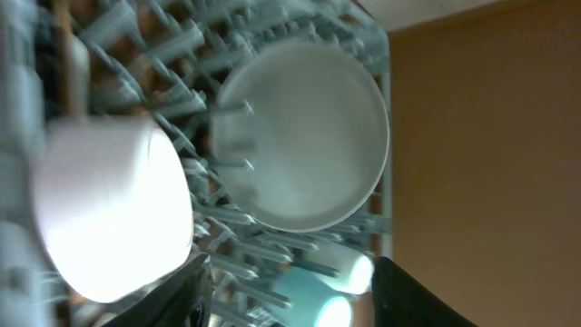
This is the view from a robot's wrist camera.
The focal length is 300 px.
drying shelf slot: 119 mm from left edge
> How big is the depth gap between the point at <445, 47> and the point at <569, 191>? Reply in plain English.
The point at <445, 47> is 12.4 cm farther back.
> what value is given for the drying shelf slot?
119 mm
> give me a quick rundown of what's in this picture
it's a blurry, tilted close-up of a wire rack with pale dishes standing in it and a teal item near the bottom. a plain brown surface fills the right side. two dark gripper fingers poke in from the bottom edge.
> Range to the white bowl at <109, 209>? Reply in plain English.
Estimated at 17.3 cm.
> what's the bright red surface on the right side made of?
it's brown, not red; material unclear
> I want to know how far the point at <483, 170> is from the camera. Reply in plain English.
49.9 cm.
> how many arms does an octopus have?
eight
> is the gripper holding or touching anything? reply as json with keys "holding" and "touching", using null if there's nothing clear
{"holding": null, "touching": null}
